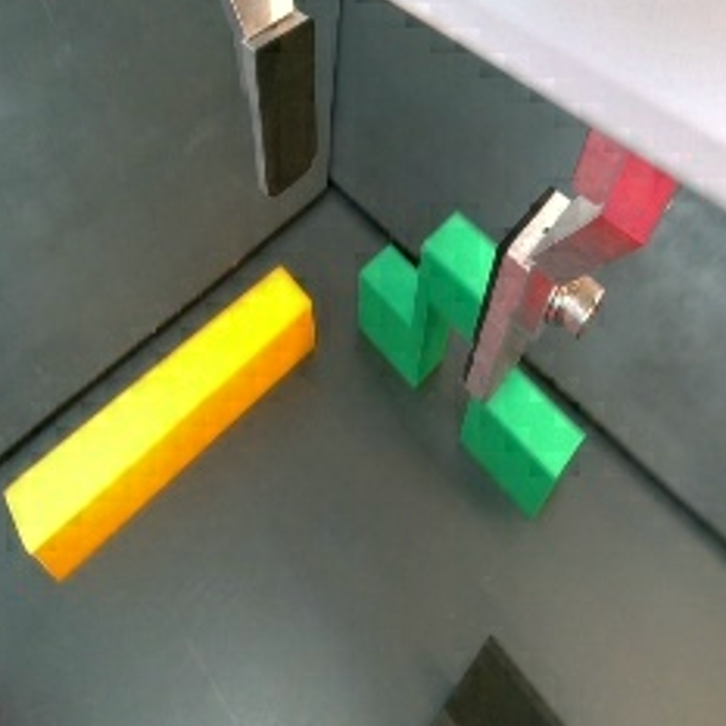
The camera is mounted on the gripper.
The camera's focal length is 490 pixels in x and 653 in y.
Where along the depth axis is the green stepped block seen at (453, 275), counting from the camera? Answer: 10.5in
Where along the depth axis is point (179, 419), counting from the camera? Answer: 11.5in
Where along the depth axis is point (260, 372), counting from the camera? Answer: 12.9in
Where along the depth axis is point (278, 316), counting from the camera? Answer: 13.0in
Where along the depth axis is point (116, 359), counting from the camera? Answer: 13.9in
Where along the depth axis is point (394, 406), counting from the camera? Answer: 13.5in
